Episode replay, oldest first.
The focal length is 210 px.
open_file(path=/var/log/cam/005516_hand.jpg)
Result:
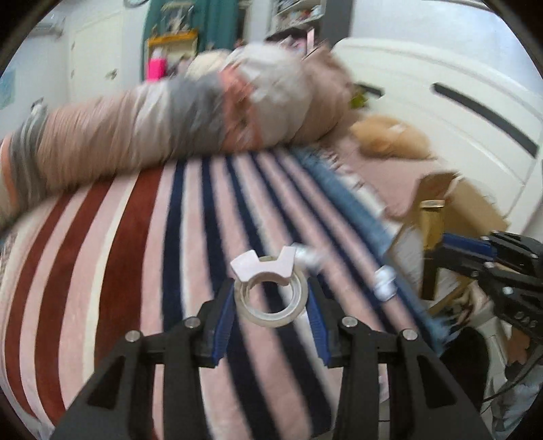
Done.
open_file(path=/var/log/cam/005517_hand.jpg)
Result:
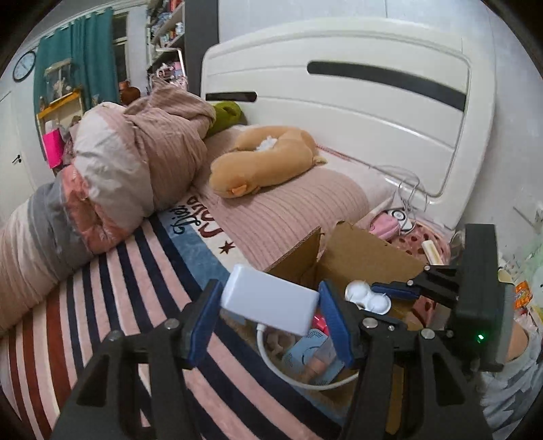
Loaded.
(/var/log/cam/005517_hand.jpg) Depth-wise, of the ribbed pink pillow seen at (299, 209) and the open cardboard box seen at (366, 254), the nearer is the open cardboard box.
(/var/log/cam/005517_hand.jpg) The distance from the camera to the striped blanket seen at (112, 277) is 400 millimetres.
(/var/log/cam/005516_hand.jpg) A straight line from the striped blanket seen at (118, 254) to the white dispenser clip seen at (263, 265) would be 303 millimetres long.
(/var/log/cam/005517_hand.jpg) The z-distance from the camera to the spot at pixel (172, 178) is 523 millimetres.
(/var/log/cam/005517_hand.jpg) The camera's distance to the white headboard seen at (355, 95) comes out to 497 millimetres.
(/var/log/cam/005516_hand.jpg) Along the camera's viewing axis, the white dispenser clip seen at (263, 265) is 116 millimetres out.
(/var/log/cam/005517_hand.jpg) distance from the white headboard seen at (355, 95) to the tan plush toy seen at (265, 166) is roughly 379 millimetres
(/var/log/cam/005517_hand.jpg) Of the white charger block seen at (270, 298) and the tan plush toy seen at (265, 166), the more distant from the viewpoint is the tan plush toy.
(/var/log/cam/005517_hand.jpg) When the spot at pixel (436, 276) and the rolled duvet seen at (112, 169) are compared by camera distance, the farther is the rolled duvet seen at (112, 169).
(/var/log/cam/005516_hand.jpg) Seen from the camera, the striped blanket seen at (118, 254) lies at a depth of 283 millimetres.
